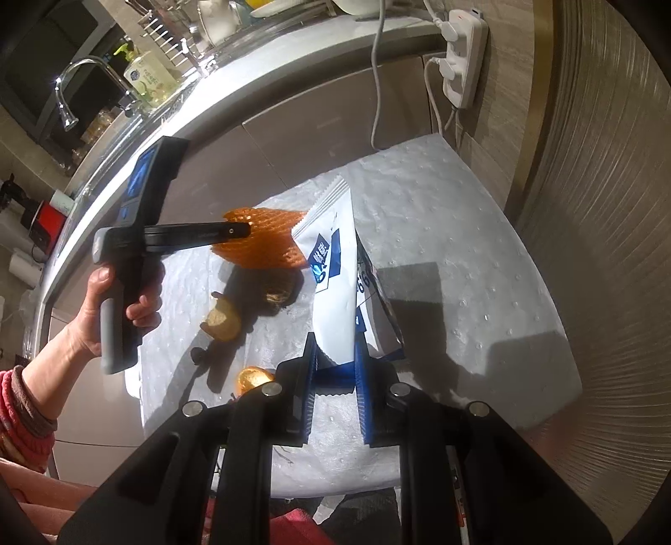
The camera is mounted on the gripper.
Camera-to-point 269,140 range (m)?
0.363
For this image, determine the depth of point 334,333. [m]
0.114
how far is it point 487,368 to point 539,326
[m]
0.068
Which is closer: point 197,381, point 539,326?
point 539,326
